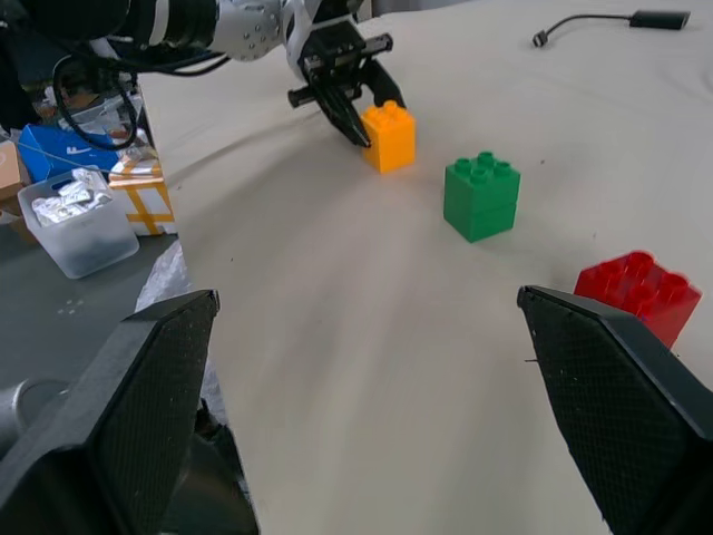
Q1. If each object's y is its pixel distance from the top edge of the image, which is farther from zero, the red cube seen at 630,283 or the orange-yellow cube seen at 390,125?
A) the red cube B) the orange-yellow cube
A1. A) the red cube

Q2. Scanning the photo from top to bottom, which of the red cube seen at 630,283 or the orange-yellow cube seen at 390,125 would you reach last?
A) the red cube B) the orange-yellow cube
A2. A) the red cube

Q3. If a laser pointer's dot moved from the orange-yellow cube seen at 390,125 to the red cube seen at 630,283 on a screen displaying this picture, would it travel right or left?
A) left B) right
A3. B) right

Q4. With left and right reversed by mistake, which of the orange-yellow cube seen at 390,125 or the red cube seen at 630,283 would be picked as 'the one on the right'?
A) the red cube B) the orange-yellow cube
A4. B) the orange-yellow cube

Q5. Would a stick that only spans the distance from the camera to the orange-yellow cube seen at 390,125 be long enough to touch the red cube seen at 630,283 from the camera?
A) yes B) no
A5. A) yes

